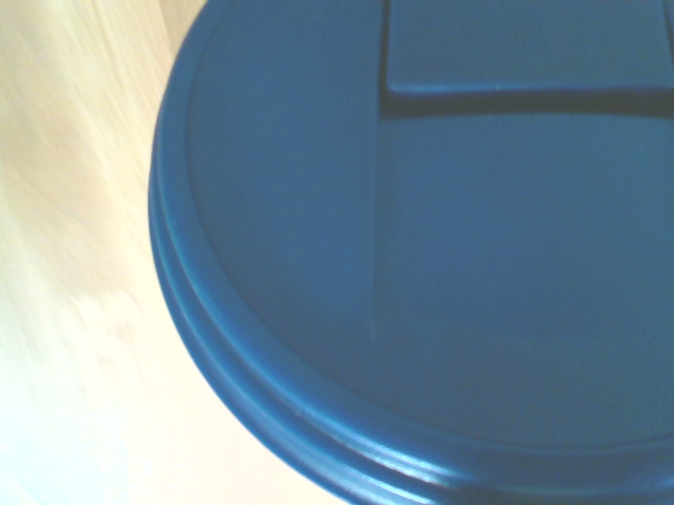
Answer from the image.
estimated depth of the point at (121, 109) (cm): 36.6
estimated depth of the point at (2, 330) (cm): 40.7
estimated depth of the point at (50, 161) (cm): 37.3
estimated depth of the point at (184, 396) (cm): 44.1
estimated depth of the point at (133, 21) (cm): 35.0
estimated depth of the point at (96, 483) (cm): 45.6
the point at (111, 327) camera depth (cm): 41.6
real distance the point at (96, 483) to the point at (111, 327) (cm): 12.4
